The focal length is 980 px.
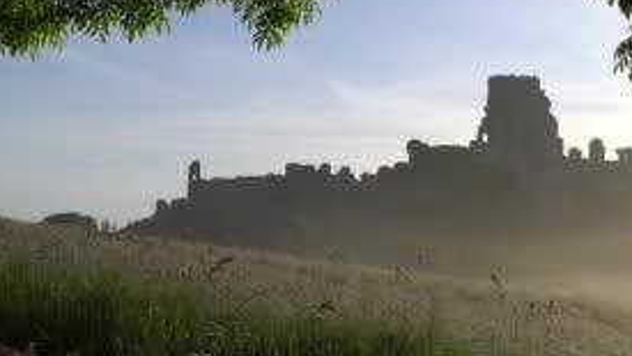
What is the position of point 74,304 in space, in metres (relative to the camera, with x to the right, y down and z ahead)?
(-2.06, 1.09, 8.60)

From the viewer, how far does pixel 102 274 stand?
34.1 feet

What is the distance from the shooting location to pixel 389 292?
55.3ft

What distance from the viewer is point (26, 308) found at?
8509mm

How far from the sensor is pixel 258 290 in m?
11.6

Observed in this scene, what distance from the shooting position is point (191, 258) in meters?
16.6

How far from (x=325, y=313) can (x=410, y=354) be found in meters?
2.73

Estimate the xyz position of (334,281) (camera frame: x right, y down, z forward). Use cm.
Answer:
(34, 184, 1746)

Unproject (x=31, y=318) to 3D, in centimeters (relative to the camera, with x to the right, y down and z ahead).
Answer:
(-238, 118, 844)

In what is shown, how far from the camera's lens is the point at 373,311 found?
37.3 ft

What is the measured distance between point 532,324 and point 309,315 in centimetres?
722

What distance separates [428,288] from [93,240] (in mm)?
7236

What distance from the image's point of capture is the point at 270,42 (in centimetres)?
1215

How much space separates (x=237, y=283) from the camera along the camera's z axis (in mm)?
12638

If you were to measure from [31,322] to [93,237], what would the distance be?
1072cm

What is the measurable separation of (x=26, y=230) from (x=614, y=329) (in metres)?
11.3

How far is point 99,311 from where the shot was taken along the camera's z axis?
8361mm
